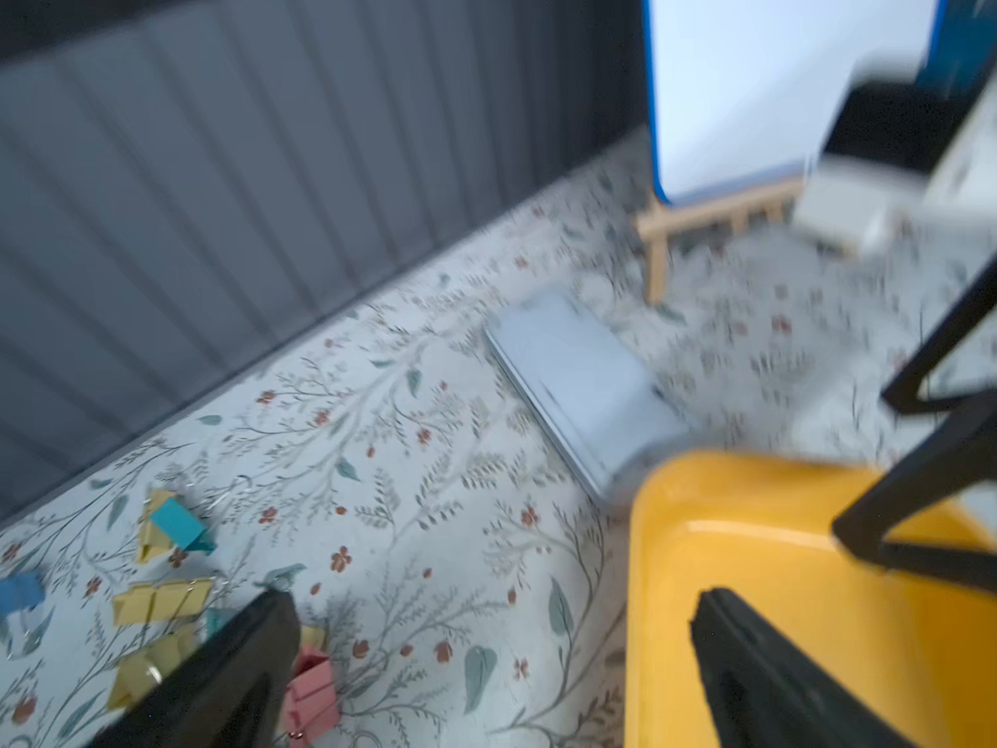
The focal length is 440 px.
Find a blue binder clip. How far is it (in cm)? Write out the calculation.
Pixel: (172, 517)
Edge pixels: (160, 506), (205, 551)
Size in pixels = √((205 − 160)² + (551 − 506)²) = 64 px
True size ≈ 5.0 cm
Depth = focal length × true size / size in pixels = 440 × 5.0 / 64 = 34.4 cm
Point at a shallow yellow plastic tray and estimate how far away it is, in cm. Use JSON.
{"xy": [949, 658], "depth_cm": 21.7}
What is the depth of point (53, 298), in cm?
36.9
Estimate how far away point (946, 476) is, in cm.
12.0
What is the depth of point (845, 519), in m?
0.156
